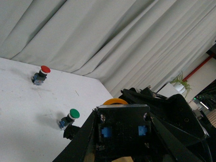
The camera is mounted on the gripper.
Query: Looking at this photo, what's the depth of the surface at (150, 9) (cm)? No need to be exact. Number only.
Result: 76
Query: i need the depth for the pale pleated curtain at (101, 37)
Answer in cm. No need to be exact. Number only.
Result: 71
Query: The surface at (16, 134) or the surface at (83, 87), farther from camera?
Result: surface at (83, 87)
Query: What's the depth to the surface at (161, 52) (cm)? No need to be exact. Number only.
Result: 126
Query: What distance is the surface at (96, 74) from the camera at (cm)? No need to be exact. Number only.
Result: 100
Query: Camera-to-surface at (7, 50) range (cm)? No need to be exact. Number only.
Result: 48
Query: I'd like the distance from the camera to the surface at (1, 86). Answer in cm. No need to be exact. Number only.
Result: 41
